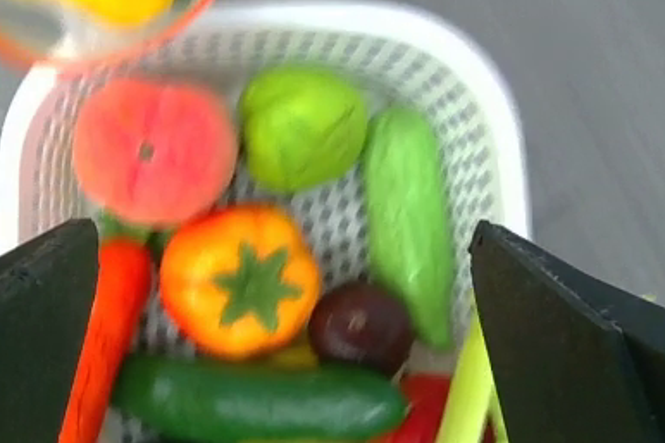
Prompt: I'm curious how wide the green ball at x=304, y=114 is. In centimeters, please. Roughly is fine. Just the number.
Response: 6

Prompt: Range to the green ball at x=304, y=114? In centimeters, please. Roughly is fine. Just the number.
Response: 33

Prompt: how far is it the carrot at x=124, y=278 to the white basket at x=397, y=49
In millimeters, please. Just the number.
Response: 177

